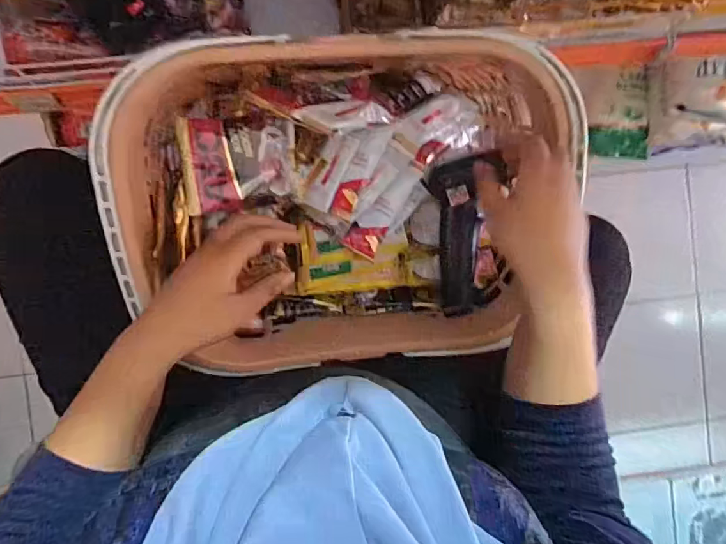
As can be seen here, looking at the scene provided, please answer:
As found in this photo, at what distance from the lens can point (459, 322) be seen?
20.64 inches

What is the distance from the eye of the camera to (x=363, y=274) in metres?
0.532

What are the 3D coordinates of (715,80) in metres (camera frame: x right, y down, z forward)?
(0.618, -0.337, 0.860)

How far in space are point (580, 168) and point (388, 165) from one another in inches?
6.96

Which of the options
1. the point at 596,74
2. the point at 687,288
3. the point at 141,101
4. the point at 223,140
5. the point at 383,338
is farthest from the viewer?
the point at 687,288

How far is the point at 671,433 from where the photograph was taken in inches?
48.98

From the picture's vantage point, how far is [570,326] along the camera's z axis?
1.232 ft

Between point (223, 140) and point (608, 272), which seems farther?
point (608, 272)

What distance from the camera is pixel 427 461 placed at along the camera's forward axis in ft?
0.907

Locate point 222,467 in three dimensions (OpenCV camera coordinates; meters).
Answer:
(-0.076, 0.106, 0.266)

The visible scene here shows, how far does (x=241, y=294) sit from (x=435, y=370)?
215mm

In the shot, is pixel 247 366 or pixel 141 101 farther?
pixel 247 366

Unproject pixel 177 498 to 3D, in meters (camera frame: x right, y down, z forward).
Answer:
(-0.092, 0.112, 0.242)

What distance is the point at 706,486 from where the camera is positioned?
1.033 m

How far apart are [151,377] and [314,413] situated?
13.3 centimetres

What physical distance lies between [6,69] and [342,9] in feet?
1.258

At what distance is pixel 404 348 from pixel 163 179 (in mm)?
292

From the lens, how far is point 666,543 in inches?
41.51

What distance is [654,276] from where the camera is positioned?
126.4 cm

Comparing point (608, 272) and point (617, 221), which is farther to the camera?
point (617, 221)

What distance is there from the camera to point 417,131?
48.3cm

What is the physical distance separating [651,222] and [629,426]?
21.42 inches

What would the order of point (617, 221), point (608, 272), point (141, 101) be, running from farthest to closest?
1. point (617, 221)
2. point (608, 272)
3. point (141, 101)
